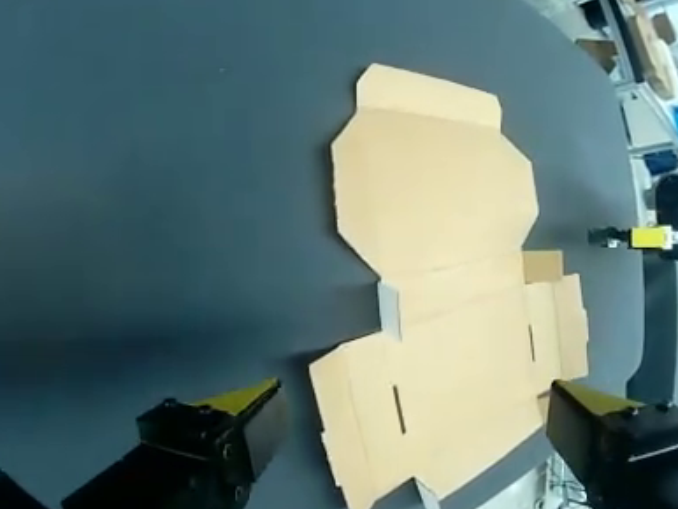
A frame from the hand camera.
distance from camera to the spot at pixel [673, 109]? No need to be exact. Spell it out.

One thousand one hundred fifty-three millimetres

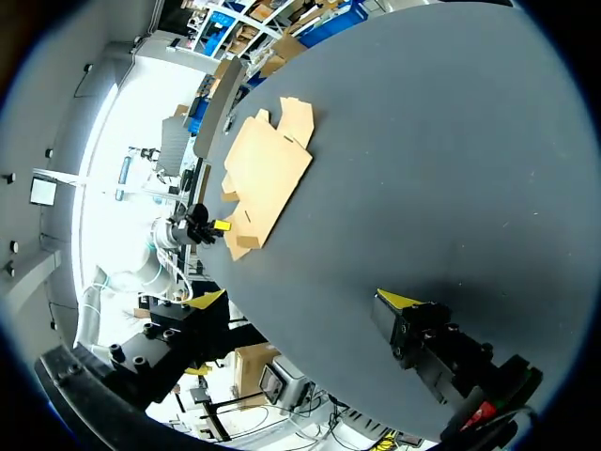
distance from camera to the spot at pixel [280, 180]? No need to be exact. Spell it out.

Three hundred fifty-nine millimetres

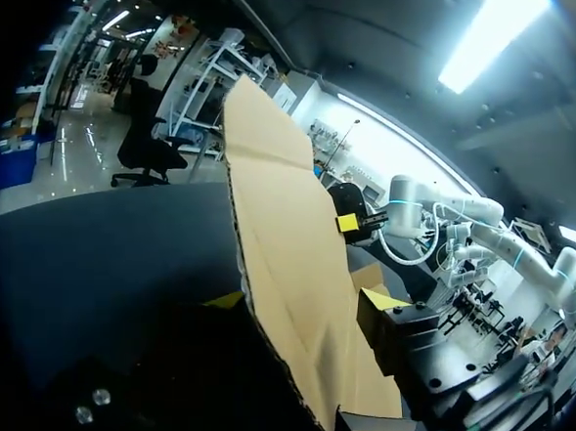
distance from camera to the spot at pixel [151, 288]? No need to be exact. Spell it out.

One hundred ninety-three millimetres

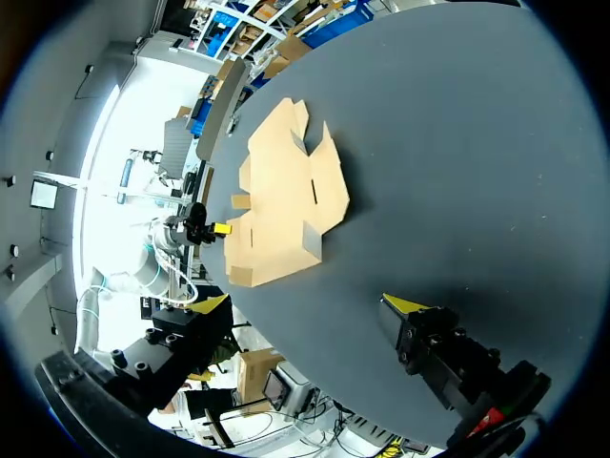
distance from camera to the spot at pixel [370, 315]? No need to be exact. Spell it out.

One hundred ninety-nine millimetres

